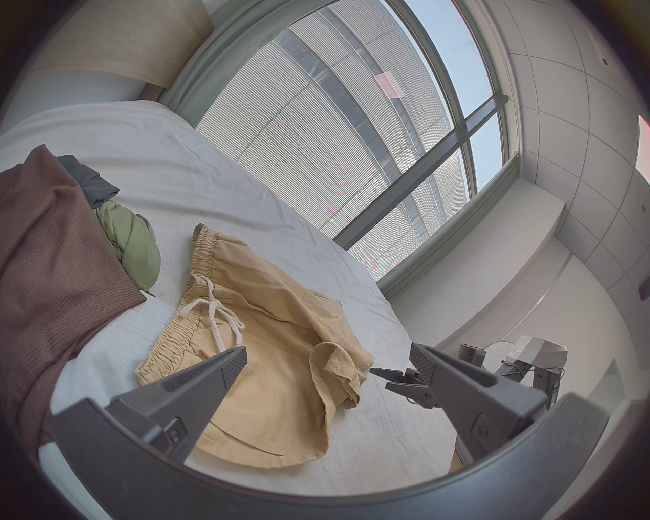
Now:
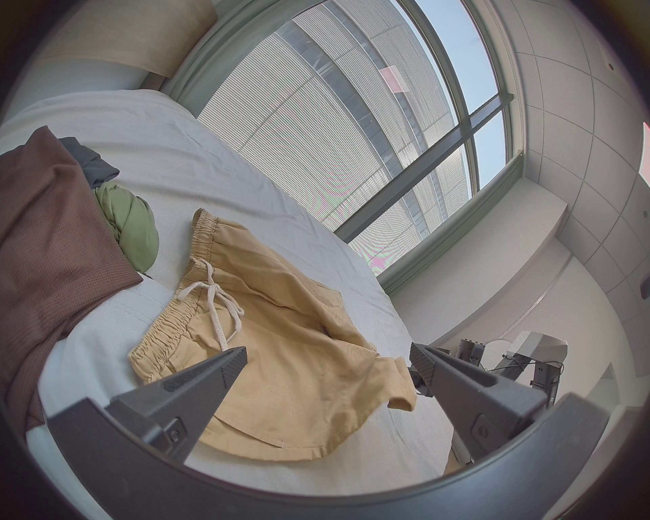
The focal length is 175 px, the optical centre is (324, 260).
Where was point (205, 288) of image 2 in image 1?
[206, 304]
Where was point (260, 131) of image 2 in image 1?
[259, 139]
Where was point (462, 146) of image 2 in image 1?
[459, 150]
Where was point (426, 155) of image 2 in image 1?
[423, 159]
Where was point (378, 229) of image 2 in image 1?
[378, 234]
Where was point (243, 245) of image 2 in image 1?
[242, 261]
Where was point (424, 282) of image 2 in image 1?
[425, 285]
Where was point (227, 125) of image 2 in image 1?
[225, 134]
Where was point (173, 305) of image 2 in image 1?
[176, 321]
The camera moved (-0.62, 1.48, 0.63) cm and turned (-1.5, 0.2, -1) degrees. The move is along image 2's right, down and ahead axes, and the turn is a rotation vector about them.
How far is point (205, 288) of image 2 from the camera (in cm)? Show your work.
Same point in image 1: (206, 304)
Lens distortion: too large to triangulate
Depth by eye ≈ 18.4 cm
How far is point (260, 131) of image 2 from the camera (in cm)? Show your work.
Same point in image 1: (259, 139)
Lens distortion: too large to triangulate
Depth by eye ≈ 84.3 cm
